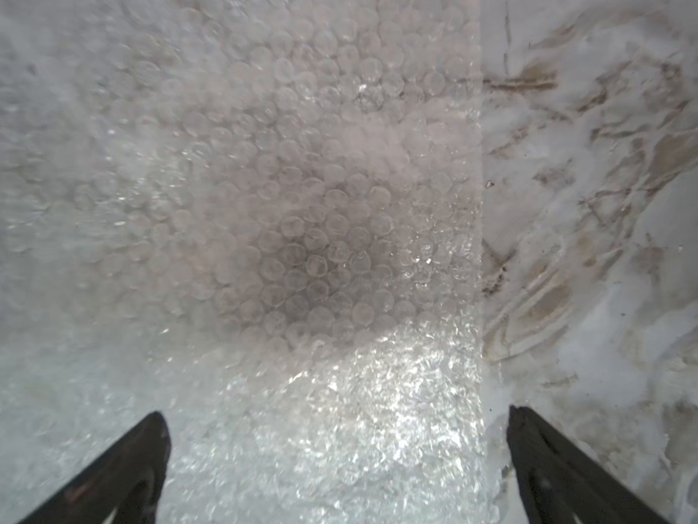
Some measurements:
The flat bubble wrap located at [282, 183] on the left side of the tool? Reply YES or NO.
=> YES.
remaining fingertip advance to the flat bubble wrap located at [282, 183]? A rough figure will do.
=> Approximately 3 in.
